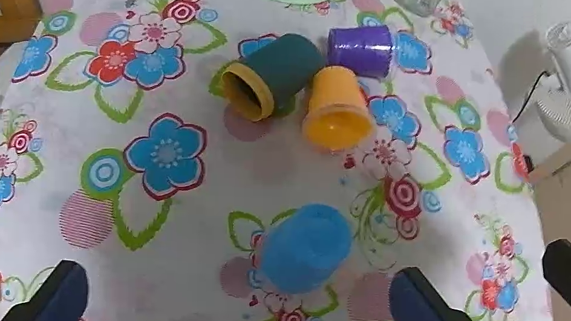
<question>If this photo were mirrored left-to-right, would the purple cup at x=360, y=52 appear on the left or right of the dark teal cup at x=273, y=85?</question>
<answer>left</answer>
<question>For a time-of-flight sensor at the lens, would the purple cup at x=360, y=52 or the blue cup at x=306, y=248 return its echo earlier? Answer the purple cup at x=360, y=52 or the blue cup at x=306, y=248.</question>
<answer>the blue cup</answer>
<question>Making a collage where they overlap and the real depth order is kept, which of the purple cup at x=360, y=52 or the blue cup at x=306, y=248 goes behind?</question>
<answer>the purple cup</answer>
